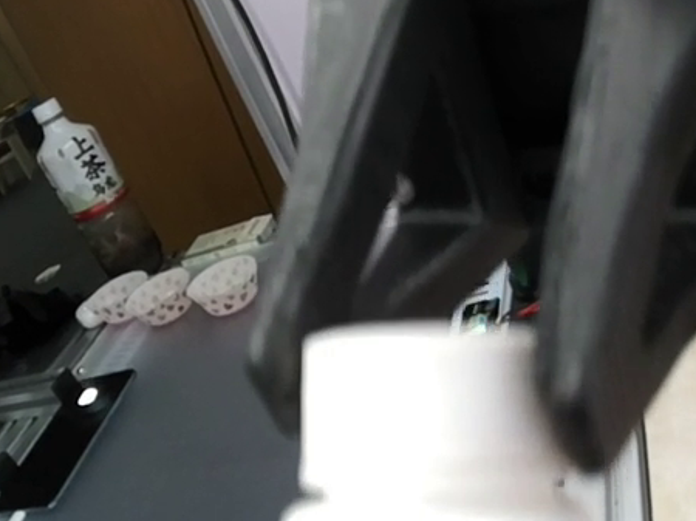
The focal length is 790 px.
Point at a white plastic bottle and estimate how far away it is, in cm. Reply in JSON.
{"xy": [433, 464], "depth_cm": 6.8}
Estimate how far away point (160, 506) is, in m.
0.506
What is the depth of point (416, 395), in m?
0.070
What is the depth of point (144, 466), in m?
0.553
